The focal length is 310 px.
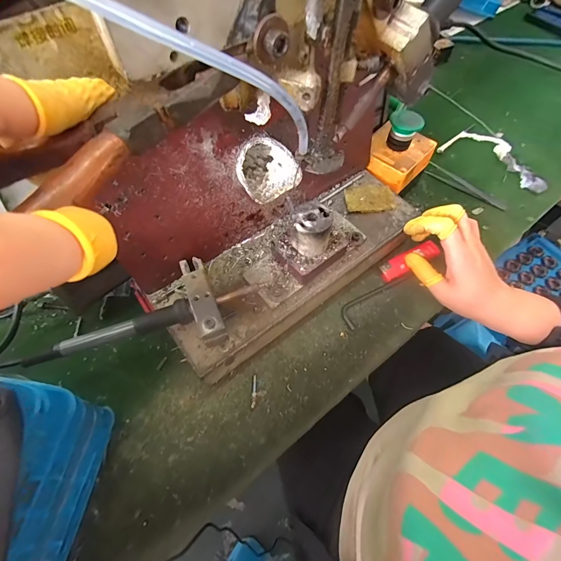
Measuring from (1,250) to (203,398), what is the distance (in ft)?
0.90

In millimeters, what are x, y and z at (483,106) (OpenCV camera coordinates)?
(342, -293, 531)

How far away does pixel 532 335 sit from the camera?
1.096 feet

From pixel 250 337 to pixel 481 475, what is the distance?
7.78 inches

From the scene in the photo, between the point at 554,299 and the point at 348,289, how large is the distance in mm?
223

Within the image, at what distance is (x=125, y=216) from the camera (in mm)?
250

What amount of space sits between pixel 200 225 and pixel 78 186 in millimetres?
191

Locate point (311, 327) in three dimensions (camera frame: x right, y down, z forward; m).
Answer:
(0.035, 0.052, 0.351)

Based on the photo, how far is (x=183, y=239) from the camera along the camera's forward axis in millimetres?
299

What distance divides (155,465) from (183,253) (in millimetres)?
199

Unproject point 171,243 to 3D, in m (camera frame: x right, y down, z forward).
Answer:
(-0.102, -0.034, 0.293)

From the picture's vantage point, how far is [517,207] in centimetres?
43.1

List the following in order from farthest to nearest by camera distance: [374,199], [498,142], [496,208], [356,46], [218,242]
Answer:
[498,142]
[496,208]
[374,199]
[218,242]
[356,46]

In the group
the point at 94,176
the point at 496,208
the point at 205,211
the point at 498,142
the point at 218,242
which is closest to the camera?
the point at 94,176

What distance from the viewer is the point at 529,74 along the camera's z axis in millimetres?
568

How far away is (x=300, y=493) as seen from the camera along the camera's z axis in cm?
51.1

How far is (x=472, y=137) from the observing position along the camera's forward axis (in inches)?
19.33

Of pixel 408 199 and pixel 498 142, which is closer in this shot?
pixel 408 199

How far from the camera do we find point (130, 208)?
248 millimetres

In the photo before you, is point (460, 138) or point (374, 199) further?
point (460, 138)

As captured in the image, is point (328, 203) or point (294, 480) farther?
point (294, 480)

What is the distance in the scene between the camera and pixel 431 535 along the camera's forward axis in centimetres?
17.8

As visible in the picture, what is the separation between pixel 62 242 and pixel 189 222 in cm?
21.2
